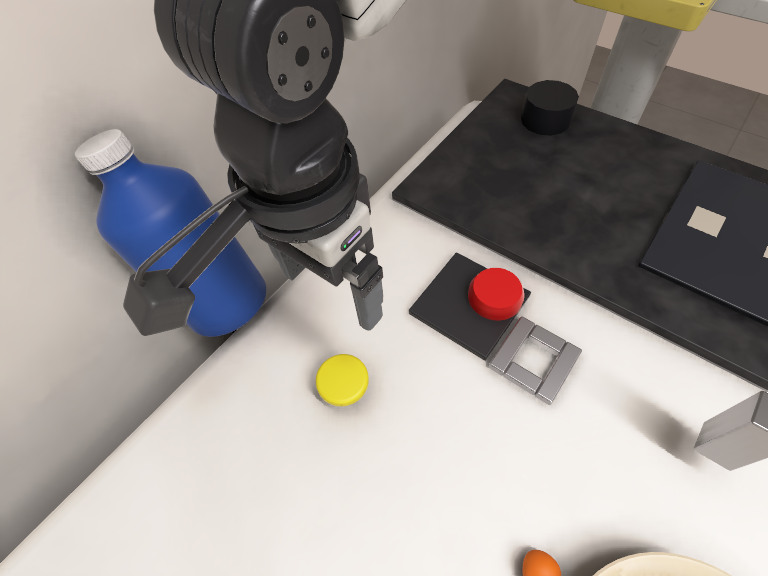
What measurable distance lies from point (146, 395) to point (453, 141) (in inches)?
22.03

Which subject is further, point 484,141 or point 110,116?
point 484,141

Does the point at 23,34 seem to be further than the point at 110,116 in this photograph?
No

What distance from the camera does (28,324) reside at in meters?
0.442

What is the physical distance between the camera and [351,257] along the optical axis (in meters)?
0.274

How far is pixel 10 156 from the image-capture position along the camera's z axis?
14.24 inches

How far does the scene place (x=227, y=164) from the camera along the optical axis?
544 mm

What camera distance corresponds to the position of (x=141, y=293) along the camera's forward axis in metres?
0.214

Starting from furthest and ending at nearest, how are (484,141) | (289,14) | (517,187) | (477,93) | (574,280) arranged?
(477,93)
(484,141)
(517,187)
(574,280)
(289,14)

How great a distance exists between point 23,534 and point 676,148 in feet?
3.234

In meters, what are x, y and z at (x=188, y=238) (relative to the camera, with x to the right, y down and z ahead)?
(-0.181, -0.046, 0.417)

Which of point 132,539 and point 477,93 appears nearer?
point 132,539

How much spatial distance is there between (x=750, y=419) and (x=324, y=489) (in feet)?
1.116

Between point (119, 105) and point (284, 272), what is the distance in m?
0.231

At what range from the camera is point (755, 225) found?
20.35 inches

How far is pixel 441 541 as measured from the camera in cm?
38.6

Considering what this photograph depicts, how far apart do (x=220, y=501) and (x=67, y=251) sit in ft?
0.922

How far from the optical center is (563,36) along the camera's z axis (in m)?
1.312

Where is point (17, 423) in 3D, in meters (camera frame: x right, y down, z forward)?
(-0.395, 0.146, 0.486)

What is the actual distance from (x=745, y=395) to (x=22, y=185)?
2.245 ft

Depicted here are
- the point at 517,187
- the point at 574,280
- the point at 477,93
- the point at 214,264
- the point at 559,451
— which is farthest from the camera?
the point at 477,93

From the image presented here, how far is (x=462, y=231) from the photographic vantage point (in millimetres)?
558

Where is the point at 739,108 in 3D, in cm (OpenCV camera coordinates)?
(153.6, -77.6, 194.6)
